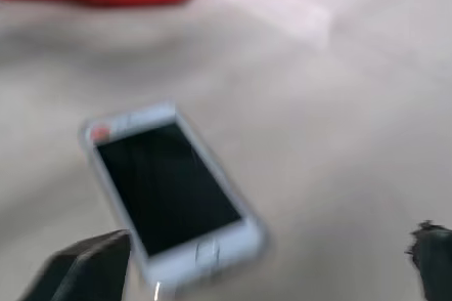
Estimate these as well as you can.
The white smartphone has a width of 0.059 m.
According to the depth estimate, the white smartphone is 0.193 m from the camera.
